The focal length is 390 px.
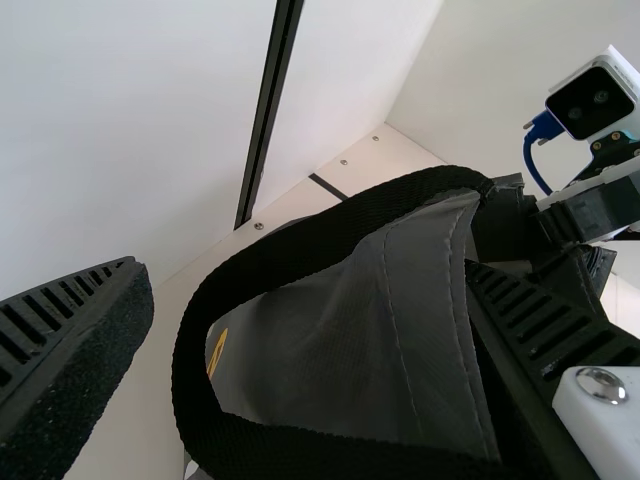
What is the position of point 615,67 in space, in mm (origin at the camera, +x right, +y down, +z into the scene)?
(196, -110, 256)

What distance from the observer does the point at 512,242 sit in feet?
0.76

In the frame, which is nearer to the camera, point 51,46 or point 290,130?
point 51,46

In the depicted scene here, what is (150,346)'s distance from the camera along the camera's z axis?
442 millimetres

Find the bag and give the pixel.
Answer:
(329, 350)

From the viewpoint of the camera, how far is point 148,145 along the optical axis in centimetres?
32.6

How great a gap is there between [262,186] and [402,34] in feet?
1.20

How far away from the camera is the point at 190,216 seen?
1.490ft

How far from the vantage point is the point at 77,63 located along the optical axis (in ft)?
0.77

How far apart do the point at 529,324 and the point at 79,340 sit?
0.307 feet

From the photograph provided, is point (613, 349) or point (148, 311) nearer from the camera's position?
point (613, 349)

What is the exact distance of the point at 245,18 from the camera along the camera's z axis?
0.33 m

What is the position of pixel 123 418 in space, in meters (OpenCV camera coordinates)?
(-0.198, 0.186, 0.390)

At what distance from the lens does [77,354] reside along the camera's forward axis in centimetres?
7.7

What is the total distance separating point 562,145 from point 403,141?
315mm

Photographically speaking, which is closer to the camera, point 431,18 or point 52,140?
point 52,140

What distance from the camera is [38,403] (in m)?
0.07

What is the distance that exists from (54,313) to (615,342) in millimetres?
115
